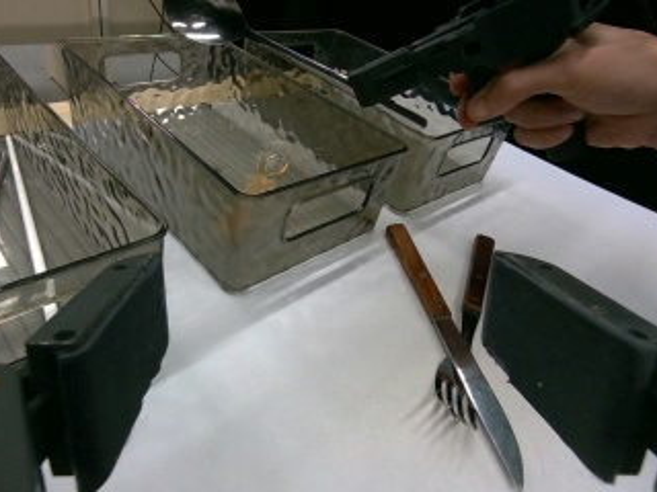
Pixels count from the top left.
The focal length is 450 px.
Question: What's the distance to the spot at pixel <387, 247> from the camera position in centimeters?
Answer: In camera coordinates, the spot at pixel <387, 247> has a depth of 36.0 centimetres.

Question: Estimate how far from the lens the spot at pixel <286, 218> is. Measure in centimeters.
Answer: Looking through the camera, the spot at pixel <286, 218> is about 26.9 centimetres away.

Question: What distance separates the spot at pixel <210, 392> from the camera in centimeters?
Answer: The spot at pixel <210, 392> has a depth from the camera of 22.6 centimetres.

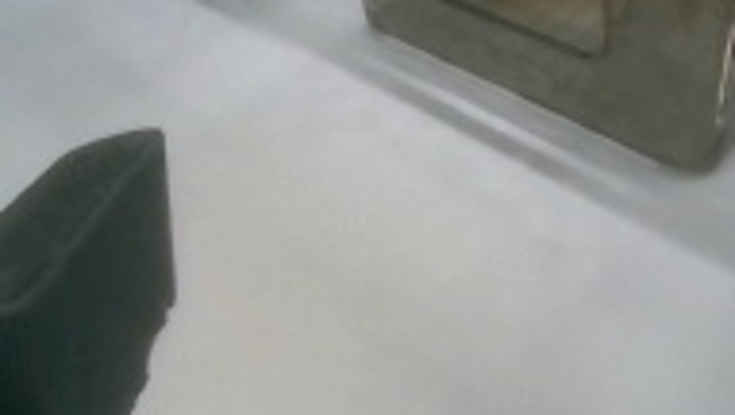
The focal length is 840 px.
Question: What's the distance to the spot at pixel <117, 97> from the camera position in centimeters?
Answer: In camera coordinates, the spot at pixel <117, 97> has a depth of 32.6 centimetres.

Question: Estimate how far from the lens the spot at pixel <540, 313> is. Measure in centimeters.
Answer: Looking through the camera, the spot at pixel <540, 313> is about 22.9 centimetres away.

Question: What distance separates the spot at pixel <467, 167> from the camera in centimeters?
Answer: The spot at pixel <467, 167> has a depth from the camera of 27.1 centimetres.

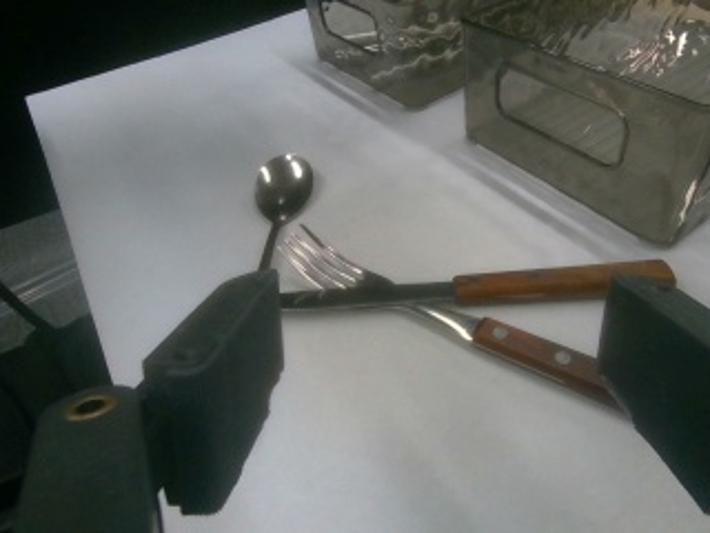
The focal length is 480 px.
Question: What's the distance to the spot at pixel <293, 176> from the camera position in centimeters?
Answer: In camera coordinates, the spot at pixel <293, 176> has a depth of 29.8 centimetres.

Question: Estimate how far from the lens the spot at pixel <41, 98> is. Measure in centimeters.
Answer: Looking through the camera, the spot at pixel <41, 98> is about 46.7 centimetres away.

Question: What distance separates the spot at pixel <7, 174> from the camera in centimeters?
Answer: The spot at pixel <7, 174> has a depth from the camera of 120.9 centimetres.

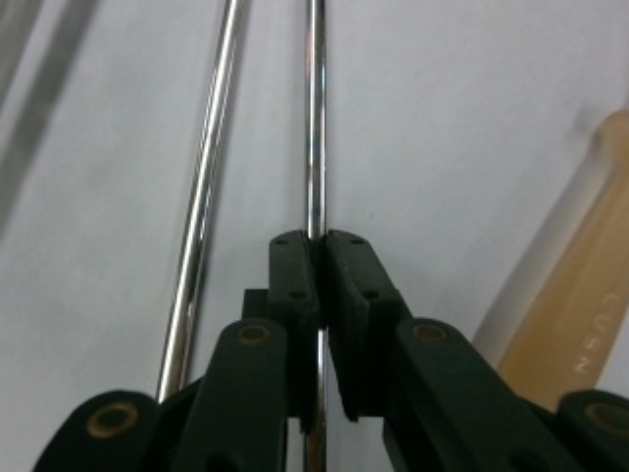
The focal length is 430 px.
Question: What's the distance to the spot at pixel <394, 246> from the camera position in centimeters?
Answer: In camera coordinates, the spot at pixel <394, 246> has a depth of 11.3 centimetres.

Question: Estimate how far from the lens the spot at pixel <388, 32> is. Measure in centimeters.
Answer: Looking through the camera, the spot at pixel <388, 32> is about 11.0 centimetres away.

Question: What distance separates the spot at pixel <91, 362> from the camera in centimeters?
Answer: The spot at pixel <91, 362> has a depth from the camera of 10.9 centimetres.

